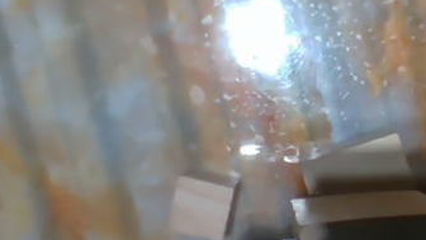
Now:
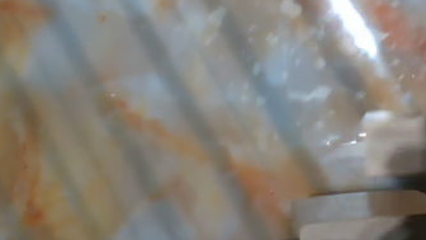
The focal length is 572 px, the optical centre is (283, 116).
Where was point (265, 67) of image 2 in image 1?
[108, 96]
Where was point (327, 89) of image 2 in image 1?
[163, 134]
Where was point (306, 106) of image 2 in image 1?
[137, 144]
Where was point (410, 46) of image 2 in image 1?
[251, 114]
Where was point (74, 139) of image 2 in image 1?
out of view
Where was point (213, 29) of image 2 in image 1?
[65, 43]
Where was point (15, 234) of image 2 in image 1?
out of view
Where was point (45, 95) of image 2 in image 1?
out of view
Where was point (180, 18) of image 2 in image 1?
[35, 23]
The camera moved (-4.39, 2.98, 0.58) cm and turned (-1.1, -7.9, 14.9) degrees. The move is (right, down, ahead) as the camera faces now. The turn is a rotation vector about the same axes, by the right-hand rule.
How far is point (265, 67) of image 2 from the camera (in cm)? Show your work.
Match in image 1: (108, 96)
Lens distortion: small
Corrected for the turn = (108, 96) rotated by (1.1, 7.9, -14.9) degrees = (190, 120)
Shift in x = 190 - 265 = -75 px
Pixels from centre = 190 - 283 = -93 px
Depth = (focal length × move right - pixels from centre × move ahead) / shift = (572 × (-4.39) - (-93) × 0.58) / (-75) = (-2511.08 - (-53.94)) / (-75) = -2457.14 / (-75) = 32.8 cm
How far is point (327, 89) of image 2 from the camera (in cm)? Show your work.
Match in image 1: (163, 134)
Lens distortion: small
Corrected for the turn = (163, 134) rotated by (1.1, 7.9, -14.9) degrees = (250, 142)
Shift in x = 250 - 327 = -77 px
Pixels from centre = 250 - 283 = -33 px
Depth = (focal length × move right - pixels from centre × move ahead) / shift = (572 × (-4.39) - (-33) × 0.58) / (-77) = (-2511.08 - (-19.14)) / (-77) = -2491.94 / (-77) = 32.4 cm
